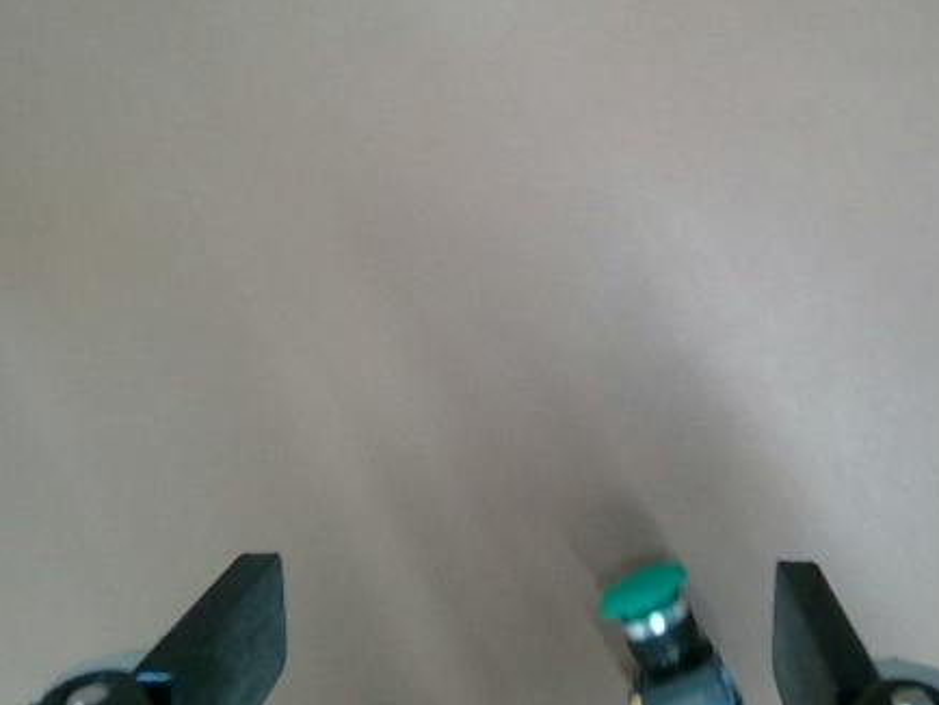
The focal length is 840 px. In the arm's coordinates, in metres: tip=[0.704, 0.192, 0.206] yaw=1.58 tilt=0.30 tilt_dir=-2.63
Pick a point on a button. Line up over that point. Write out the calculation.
Button: pixel (667, 664)
Where the gripper would land: (634, 481)
Error right in the image ≈ 0.013 m
Error up in the image ≈ -0.069 m
Image right, in the arm's axes = (cos(yaw), sin(yaw)) = (cos(1.58), sin(1.58)) = (-0.009, 1.000)
Image up, in the arm's axes = (-sin(yaw), cos(yaw)) = (-1.000, -0.009)
Move = error right * image right + error up * image up = 0.013 * (-0.009, 1.000) + (-0.069) * (-1.000, -0.009) = (0.069, 0.014) m
Goal = tip + move = (0.704, 0.192) + (0.069, 0.014) = (0.773, 0.206) m
Distance to move = sqrt(0.069^2 + 0.014^2) = 0.070 m
Already lined up (within 0.02 m)? 0.070 >= 0.02, so no
